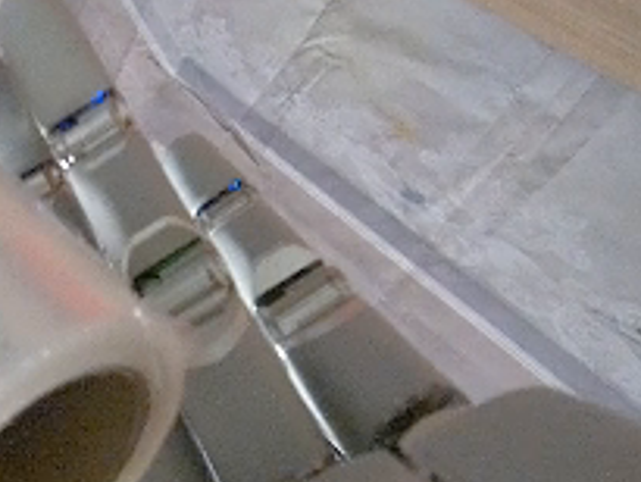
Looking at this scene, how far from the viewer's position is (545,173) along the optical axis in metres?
0.699

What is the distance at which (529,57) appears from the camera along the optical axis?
72.0 centimetres

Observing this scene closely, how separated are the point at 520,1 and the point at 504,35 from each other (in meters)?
0.057

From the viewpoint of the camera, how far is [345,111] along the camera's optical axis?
74.6cm

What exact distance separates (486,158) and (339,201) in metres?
0.126

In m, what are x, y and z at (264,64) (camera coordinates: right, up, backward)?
(-0.066, 0.167, -0.771)

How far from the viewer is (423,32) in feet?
2.439

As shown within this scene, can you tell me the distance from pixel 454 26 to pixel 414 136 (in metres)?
0.096

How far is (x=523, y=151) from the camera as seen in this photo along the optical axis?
0.706 metres

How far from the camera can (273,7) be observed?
0.780 meters

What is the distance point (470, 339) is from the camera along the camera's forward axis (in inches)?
26.89

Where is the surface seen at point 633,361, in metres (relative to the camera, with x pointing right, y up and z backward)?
(0.233, -0.094, -0.660)

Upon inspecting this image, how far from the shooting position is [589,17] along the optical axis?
623 mm

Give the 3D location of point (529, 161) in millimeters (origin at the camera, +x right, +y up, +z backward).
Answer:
(164, 57, -703)

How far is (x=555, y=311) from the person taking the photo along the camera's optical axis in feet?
2.219
